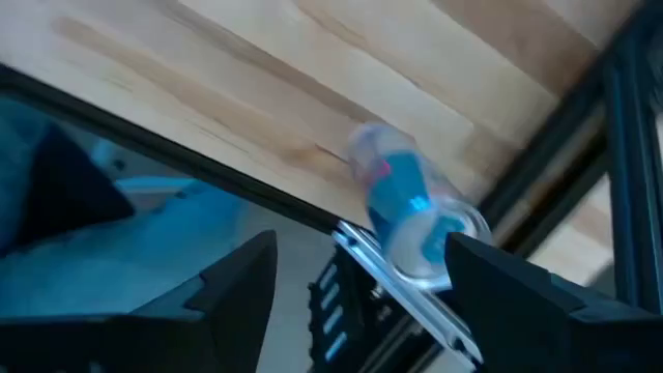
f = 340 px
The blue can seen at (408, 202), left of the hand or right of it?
right
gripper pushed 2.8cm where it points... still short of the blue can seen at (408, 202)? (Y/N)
Y
